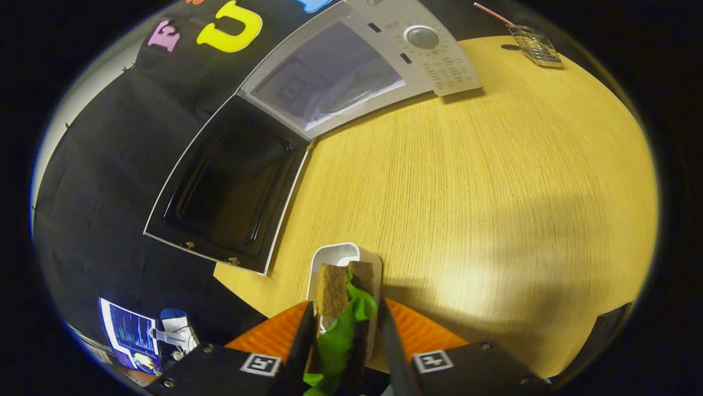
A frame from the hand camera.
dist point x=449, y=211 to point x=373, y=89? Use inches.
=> 11.4 inches
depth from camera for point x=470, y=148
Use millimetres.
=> 237 millimetres
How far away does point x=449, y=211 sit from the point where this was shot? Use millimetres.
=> 221 millimetres
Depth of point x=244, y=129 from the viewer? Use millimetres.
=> 362 millimetres
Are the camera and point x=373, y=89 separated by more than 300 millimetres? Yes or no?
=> yes
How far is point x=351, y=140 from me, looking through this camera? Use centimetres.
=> 40.3 centimetres
